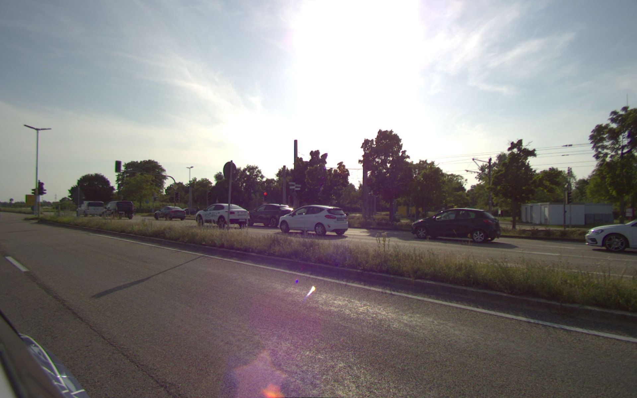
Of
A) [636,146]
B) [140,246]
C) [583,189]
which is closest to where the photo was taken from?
[140,246]

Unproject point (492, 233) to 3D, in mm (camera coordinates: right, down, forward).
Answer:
(7436, 1427, 13761)

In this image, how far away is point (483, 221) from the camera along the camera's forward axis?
45.3 ft

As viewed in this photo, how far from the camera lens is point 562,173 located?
72.8 feet

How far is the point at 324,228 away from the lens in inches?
609

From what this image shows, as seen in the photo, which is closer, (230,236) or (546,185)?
(230,236)

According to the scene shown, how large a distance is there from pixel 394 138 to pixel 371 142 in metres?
2.06

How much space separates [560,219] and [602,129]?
93.4 ft

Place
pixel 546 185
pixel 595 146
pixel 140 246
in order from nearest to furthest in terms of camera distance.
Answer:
pixel 140 246 → pixel 595 146 → pixel 546 185

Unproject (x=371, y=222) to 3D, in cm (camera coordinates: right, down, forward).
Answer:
(468, 191, 2677)

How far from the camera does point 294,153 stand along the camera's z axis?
44022 mm

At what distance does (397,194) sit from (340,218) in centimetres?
1625

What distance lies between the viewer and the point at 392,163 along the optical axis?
1148 inches

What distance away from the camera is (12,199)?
66.5m

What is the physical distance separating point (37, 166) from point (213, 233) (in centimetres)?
3093

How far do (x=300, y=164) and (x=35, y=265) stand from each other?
107ft

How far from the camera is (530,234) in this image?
18.9 m

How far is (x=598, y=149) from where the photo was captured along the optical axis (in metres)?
17.1

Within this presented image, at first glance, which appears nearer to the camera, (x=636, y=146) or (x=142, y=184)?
(x=636, y=146)

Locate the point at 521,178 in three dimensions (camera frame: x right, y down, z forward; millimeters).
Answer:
(13796, -1253, 21987)

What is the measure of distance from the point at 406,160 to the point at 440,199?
25.3ft

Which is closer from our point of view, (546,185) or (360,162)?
(546,185)

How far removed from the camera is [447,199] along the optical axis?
23.4m
